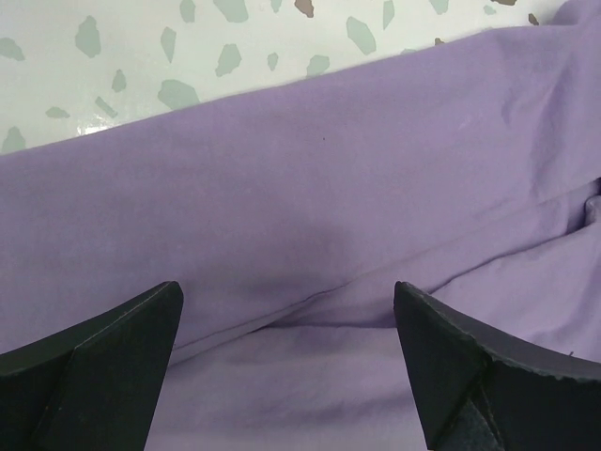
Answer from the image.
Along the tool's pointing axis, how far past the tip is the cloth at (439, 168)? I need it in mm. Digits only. 79
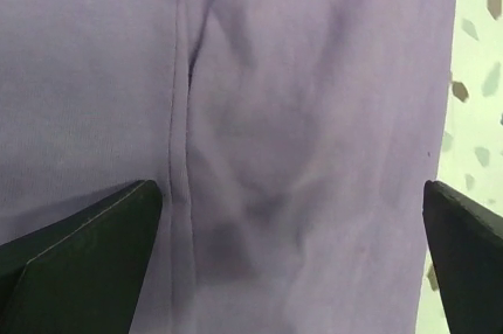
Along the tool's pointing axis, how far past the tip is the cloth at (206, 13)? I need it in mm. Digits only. 50
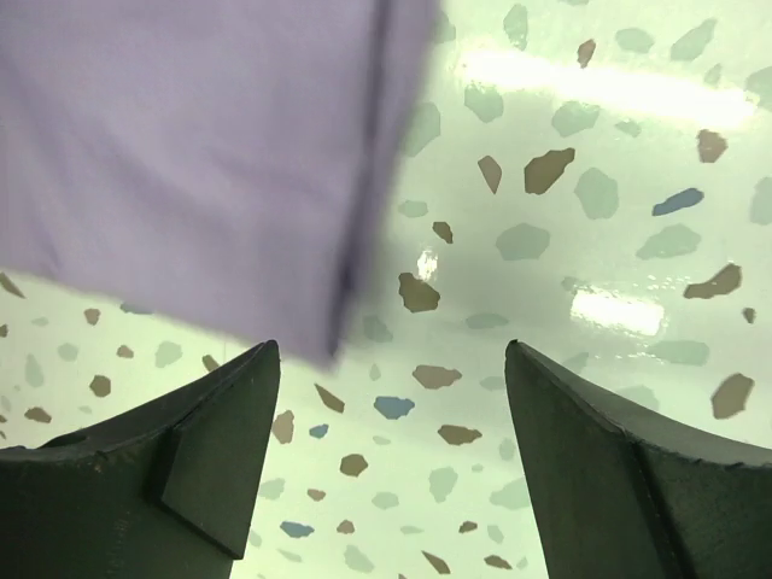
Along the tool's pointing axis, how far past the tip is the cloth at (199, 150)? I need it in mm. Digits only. 91
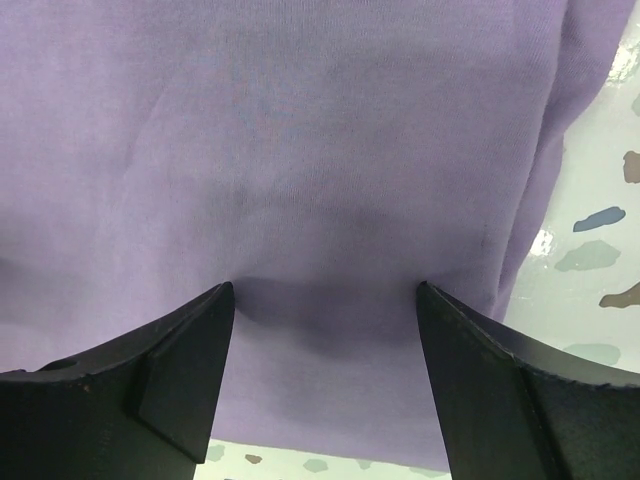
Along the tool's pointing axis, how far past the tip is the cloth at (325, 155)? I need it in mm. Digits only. 20
